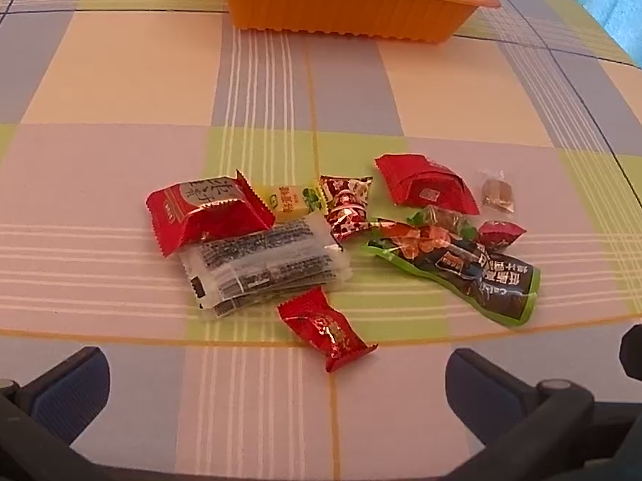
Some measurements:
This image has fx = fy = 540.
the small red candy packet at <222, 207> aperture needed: 3.5 cm
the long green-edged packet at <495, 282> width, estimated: 3.1 cm
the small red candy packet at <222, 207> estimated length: 6.3 cm
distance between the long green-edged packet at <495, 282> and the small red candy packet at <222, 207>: 16.5 cm
